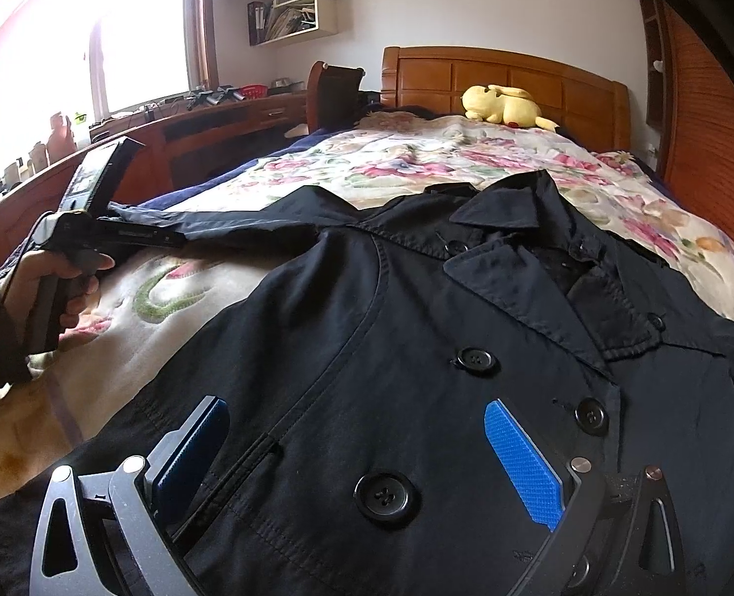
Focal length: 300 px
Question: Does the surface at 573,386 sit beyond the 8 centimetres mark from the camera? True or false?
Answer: true

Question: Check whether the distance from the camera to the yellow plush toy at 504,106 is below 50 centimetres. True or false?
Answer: false

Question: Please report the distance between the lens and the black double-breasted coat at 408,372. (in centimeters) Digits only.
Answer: 17.2

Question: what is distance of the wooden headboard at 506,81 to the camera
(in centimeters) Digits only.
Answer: 114.2

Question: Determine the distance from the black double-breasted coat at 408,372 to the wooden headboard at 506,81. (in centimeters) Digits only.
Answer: 166.1

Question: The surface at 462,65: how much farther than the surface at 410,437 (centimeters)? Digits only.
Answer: 106.4

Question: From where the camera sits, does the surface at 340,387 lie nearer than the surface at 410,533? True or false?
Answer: false

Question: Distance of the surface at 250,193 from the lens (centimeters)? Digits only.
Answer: 52.0

